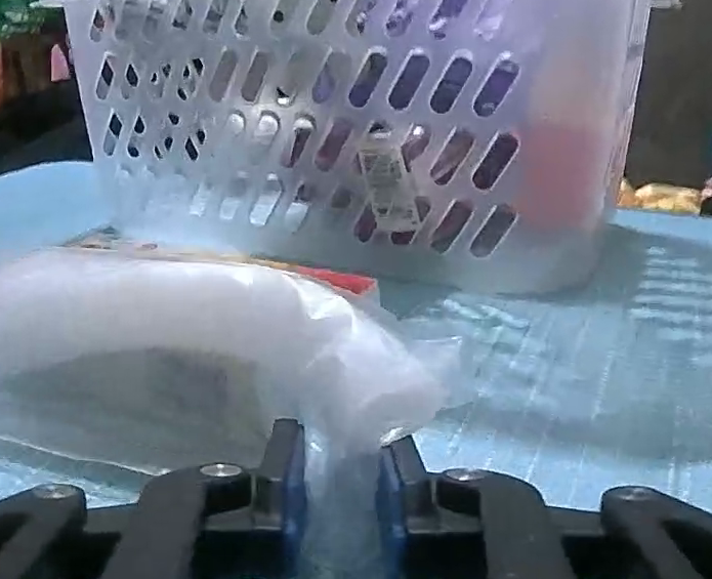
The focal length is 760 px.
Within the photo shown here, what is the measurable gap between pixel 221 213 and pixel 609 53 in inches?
6.93

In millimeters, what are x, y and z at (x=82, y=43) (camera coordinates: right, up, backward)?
(-126, 113, -325)

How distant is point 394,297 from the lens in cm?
28.9

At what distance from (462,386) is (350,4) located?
14.0 centimetres

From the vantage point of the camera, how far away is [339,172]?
297 mm

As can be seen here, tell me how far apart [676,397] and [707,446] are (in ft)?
0.09

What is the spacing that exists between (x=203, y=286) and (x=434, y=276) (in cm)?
14.8

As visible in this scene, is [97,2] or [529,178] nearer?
[529,178]

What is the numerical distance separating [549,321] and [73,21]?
0.810 ft

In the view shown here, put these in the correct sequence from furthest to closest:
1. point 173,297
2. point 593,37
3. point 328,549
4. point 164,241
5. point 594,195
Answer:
1. point 164,241
2. point 594,195
3. point 593,37
4. point 173,297
5. point 328,549

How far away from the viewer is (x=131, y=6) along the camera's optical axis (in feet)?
0.99

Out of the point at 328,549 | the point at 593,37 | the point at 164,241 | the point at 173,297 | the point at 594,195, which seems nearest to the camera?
the point at 328,549

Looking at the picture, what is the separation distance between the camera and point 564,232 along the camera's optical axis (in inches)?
10.98

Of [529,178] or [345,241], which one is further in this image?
[345,241]

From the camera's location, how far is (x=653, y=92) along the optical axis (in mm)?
2502

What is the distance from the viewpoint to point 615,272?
31.5 cm

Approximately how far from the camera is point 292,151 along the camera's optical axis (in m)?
0.30

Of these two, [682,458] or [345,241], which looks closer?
[682,458]

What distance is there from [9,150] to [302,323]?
1.52 m

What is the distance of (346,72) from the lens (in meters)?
0.28

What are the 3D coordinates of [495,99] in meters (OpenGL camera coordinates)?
(0.049, 0.066, -0.259)

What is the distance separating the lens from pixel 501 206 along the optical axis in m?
0.27

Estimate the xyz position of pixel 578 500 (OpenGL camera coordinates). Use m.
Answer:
(0.051, -0.049, -0.167)
